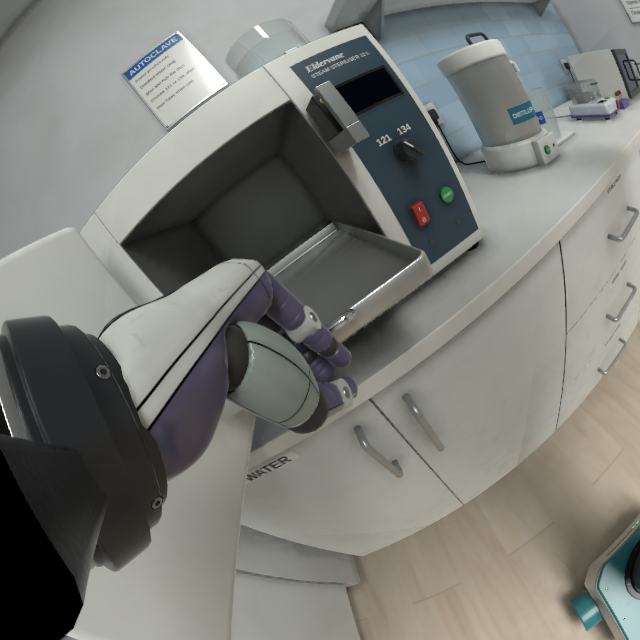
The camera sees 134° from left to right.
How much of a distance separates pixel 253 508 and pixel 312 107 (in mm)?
633

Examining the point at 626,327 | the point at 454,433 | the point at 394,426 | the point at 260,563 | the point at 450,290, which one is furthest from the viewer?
the point at 626,327

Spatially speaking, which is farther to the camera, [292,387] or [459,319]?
[459,319]

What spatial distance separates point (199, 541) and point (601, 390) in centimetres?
128.1

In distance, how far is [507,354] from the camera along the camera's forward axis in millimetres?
380

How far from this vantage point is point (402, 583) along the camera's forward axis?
612mm

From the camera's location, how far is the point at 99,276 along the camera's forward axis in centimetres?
21.0

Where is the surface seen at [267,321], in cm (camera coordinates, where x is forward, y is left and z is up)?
(15.8, 3.1, -0.1)

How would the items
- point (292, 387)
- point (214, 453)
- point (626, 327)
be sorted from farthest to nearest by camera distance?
point (626, 327) > point (214, 453) > point (292, 387)

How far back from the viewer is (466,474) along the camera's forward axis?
1.789 feet

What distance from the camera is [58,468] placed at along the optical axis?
0.015 m

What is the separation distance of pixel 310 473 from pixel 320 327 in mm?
352

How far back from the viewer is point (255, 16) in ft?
1.472

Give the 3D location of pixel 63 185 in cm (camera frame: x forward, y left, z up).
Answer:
(54.2, 85.3, 44.7)

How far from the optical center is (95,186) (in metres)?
0.584

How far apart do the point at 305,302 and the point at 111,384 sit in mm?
287

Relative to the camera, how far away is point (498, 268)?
0.308 m

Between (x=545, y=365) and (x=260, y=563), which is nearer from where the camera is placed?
(x=545, y=365)

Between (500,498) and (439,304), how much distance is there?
2.830 ft

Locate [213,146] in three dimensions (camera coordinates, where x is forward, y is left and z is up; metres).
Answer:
(0.248, 0.119, 0.195)

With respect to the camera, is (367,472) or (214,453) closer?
(214,453)

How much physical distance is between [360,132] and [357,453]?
0.432m

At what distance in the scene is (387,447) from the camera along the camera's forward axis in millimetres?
410
